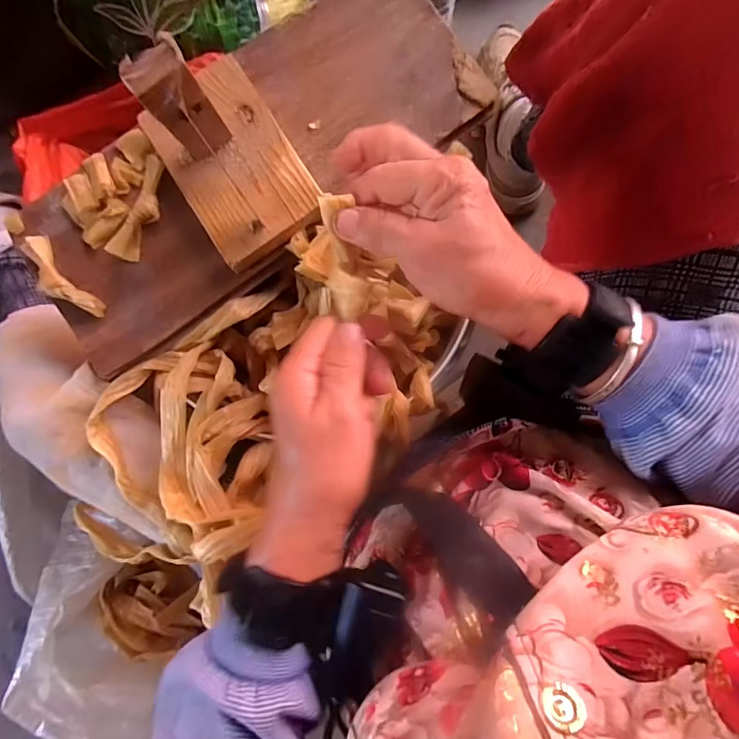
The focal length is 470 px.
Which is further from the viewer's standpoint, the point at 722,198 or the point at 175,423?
the point at 175,423

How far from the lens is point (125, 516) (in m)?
0.415

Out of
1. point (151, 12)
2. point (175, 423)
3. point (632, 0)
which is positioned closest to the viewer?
point (632, 0)

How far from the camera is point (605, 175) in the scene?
0.991 feet

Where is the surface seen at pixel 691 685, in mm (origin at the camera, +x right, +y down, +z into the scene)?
(103, 101, 150)

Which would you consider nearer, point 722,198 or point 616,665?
point 616,665

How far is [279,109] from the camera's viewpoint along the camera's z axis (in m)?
0.378

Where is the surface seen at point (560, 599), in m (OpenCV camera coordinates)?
(0.078, 0.094, 0.191)

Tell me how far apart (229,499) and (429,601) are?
181mm

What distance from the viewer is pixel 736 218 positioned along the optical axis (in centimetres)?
26.5

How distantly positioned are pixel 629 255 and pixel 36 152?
729 millimetres

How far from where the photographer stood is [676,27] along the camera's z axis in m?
0.248

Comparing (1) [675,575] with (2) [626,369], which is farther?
(2) [626,369]

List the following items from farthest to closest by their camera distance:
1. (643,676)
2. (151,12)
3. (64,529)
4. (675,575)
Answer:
(64,529)
(151,12)
(675,575)
(643,676)

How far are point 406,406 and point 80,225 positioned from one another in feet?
1.010

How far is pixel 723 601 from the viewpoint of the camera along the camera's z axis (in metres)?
0.166

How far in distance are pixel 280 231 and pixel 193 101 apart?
0.100 meters

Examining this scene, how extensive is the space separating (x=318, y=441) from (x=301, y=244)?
0.187 m

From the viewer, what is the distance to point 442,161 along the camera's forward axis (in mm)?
239

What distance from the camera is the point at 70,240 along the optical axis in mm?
388

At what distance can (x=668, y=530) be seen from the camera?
0.199 meters

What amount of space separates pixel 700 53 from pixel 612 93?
0.149ft

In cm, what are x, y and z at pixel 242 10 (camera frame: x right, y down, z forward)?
(-16.2, -45.7, 59.4)
